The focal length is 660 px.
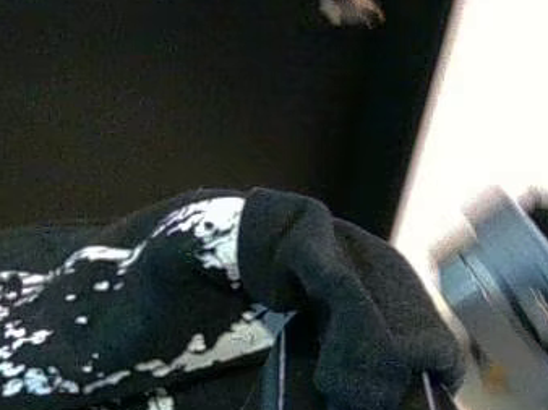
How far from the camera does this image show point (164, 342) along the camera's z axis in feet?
0.34

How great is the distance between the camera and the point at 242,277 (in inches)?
3.71

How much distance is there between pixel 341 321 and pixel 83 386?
0.05 metres

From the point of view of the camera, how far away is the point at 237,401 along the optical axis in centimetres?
10.5

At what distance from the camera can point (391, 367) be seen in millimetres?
75

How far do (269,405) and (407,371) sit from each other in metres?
0.02

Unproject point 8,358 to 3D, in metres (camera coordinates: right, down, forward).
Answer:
(-0.045, 0.026, 0.111)

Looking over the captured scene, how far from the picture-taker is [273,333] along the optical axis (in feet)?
0.34

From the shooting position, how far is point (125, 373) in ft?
0.34

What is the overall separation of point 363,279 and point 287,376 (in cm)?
1.9

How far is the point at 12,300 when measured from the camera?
0.12 m

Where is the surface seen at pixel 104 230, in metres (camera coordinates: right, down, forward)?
(-0.031, 0.005, 0.123)

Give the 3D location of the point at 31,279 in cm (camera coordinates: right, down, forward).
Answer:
(-4.6, 1.4, 12.6)

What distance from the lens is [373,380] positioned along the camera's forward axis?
74 mm

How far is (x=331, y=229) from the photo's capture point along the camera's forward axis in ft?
0.30
